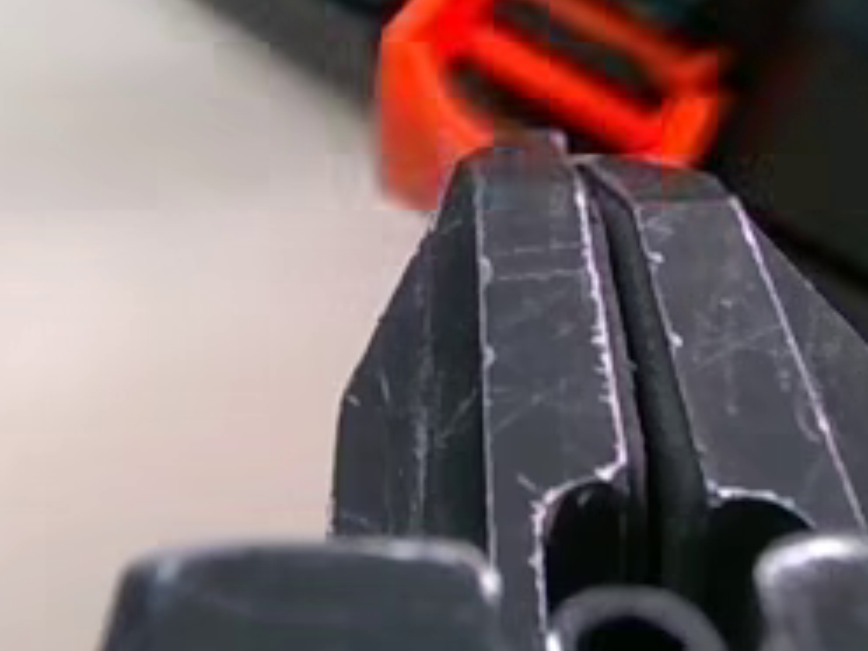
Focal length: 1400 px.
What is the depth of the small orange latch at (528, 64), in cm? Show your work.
Real span ≈ 2.8 cm
Opposite edges: (379, 89), (676, 41)
Apparent span = √((676 − 379)² + (89 − 41)²) = 301 px
Depth = focal length × real span / apparent span = 1400 × 2.8 / 301 = 13.0 cm
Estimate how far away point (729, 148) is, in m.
0.131
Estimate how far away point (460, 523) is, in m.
0.061
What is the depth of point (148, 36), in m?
0.171
